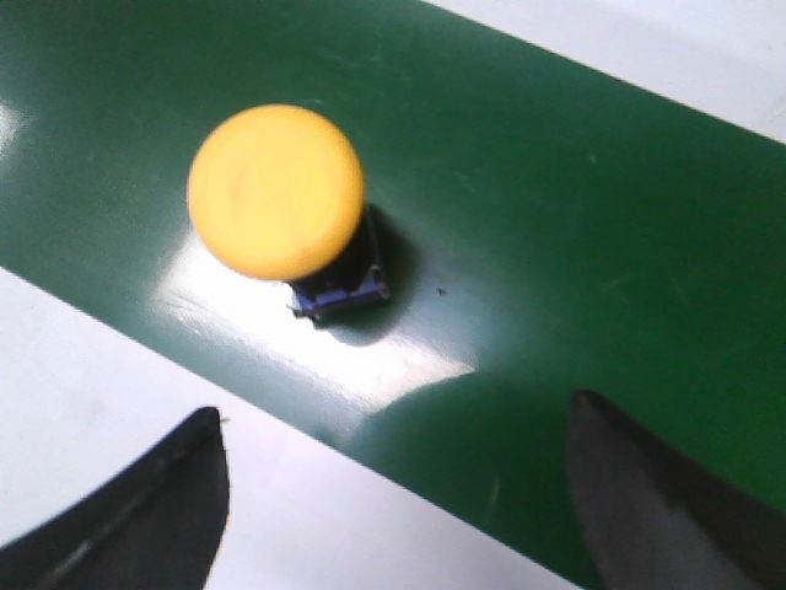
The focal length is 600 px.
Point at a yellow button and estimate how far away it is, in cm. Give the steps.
Location: (276, 189)
Endpoints: (188, 192), (364, 192)
Size in the image = 364 - 188 = 176 px
True size ≈ 3.8 cm
Distance from the camera = focal length * true size / size in the image = 600 * 3.8 / 176 = 13.0 cm
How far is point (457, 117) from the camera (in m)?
0.203
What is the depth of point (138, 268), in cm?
20.3
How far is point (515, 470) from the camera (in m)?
0.182
